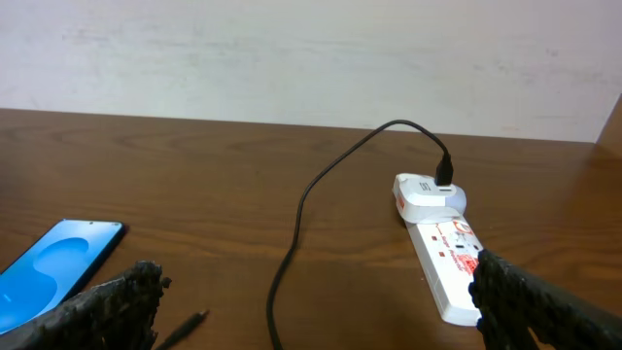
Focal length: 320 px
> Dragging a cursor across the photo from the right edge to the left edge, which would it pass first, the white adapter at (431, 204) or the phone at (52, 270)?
The white adapter.
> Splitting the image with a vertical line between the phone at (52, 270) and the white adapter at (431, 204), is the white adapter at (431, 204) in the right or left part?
Right.
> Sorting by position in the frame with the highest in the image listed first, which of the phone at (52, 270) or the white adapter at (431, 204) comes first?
The white adapter.
